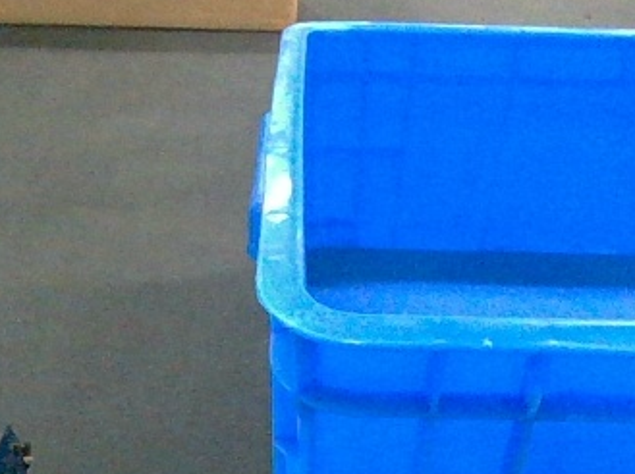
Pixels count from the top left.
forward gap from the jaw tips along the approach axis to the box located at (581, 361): 10.0 cm
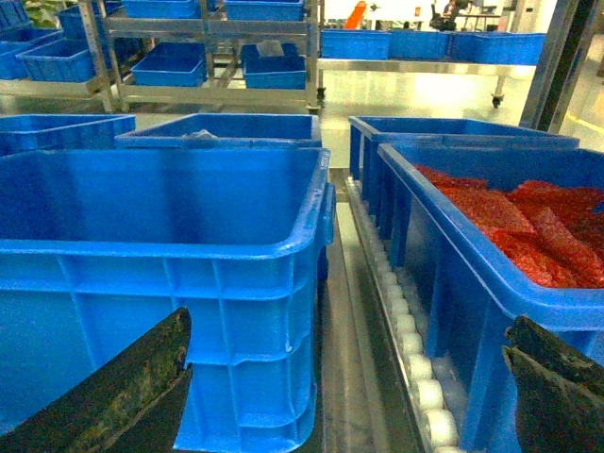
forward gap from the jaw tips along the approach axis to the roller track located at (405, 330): 24.6 cm
